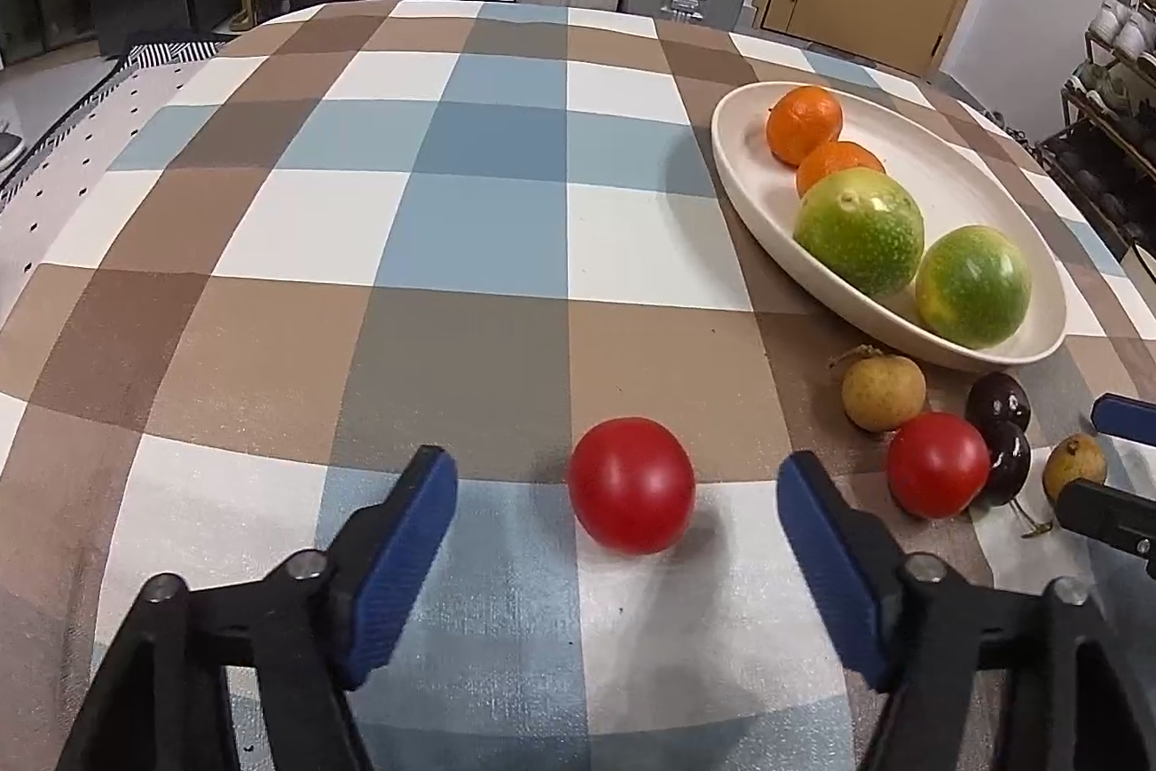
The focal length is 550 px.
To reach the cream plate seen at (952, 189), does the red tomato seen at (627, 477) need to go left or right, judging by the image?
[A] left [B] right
[B]
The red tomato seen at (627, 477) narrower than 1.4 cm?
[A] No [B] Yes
[A]
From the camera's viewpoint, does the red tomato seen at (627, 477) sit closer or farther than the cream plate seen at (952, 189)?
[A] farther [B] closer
[B]
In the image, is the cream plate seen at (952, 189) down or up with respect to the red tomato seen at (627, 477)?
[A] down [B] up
[B]
